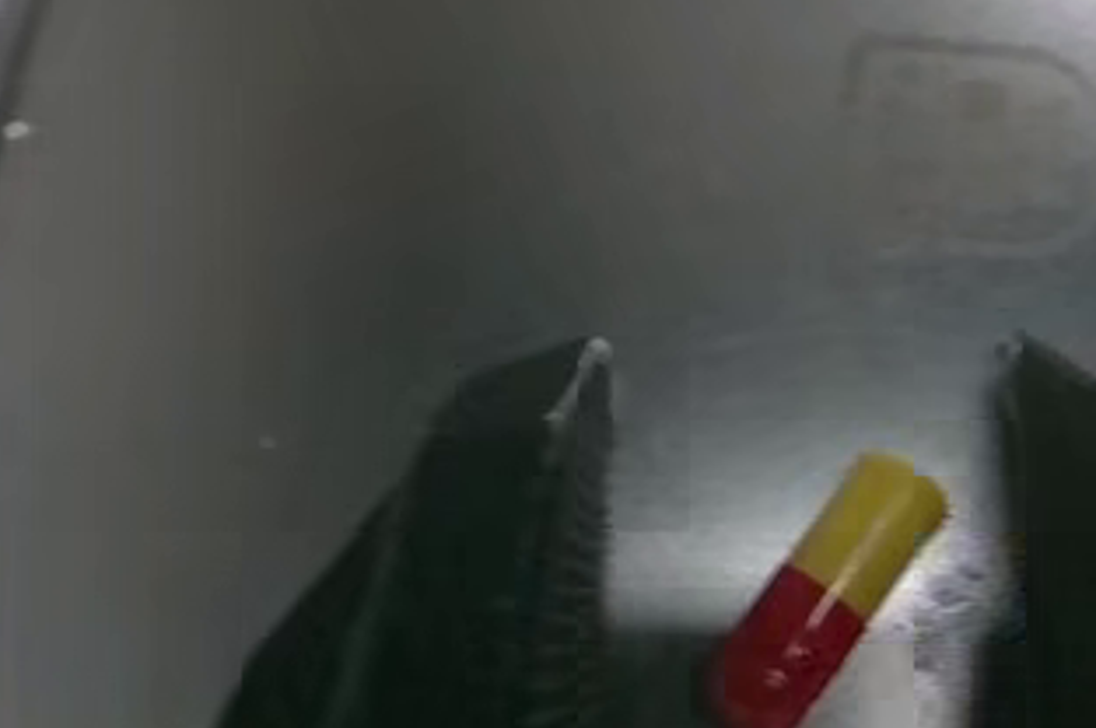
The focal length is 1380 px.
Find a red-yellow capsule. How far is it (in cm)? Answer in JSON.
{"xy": [880, 516], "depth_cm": 9.6}
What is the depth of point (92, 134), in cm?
11.4
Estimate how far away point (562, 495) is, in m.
0.08
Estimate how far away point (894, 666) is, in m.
0.10
